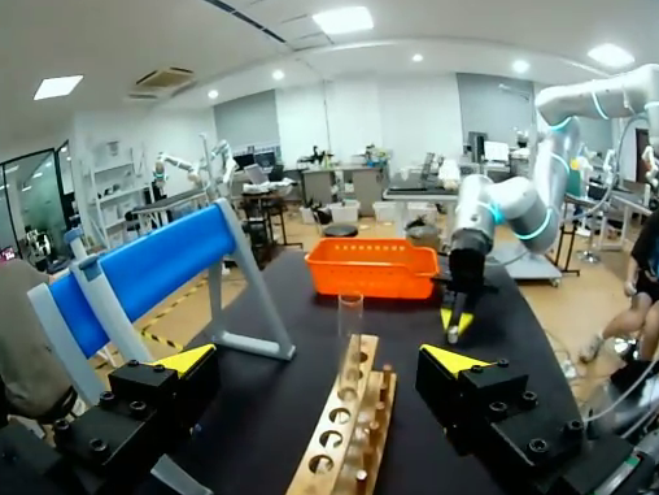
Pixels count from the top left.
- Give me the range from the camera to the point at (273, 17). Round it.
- Its depth is about 210 centimetres.
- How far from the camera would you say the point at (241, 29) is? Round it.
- Approximately 223 centimetres.
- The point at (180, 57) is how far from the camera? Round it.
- Around 251 centimetres.
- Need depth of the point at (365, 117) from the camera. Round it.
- Maybe 470 centimetres.
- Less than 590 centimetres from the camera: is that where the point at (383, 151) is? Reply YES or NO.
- YES
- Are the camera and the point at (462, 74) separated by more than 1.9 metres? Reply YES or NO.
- YES
